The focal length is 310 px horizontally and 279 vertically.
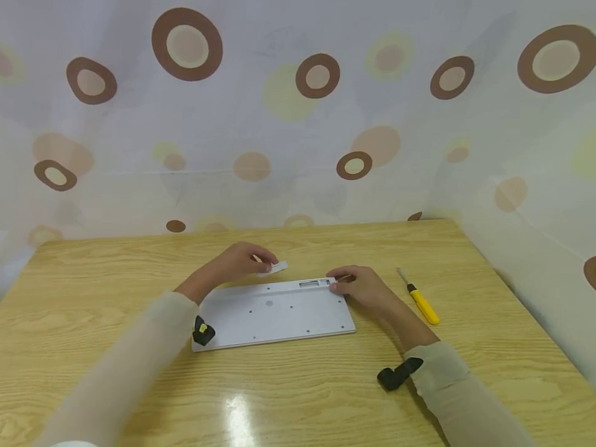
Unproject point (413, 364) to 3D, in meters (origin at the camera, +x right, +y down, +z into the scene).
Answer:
(0.161, 0.219, 0.445)

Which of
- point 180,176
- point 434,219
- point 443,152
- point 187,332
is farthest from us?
point 434,219

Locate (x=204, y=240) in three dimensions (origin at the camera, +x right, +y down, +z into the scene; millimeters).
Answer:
(-219, 45, 707)

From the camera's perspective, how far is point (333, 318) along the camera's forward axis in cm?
55.4

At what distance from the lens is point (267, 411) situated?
0.435 m

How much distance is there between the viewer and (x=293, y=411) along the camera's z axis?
0.437m

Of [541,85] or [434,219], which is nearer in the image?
[541,85]

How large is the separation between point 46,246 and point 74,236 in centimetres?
6.5

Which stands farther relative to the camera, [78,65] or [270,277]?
[270,277]

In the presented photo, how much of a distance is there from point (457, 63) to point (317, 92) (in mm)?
237

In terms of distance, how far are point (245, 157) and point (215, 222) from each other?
0.195 m

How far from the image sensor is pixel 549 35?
49.5 centimetres

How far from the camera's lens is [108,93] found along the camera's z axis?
1.520 ft

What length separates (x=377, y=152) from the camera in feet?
2.093

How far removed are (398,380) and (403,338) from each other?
0.066m

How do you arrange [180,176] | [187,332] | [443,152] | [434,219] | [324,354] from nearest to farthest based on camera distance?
[187,332], [324,354], [180,176], [443,152], [434,219]

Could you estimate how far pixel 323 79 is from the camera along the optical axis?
0.516m

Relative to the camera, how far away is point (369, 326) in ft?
1.816

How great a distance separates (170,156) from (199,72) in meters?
0.179

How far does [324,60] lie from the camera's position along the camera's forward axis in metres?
0.497

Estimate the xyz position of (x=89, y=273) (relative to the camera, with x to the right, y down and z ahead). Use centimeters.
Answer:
(-44.0, 11.8, 61.6)

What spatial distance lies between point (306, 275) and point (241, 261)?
172 mm

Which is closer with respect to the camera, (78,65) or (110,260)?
(78,65)
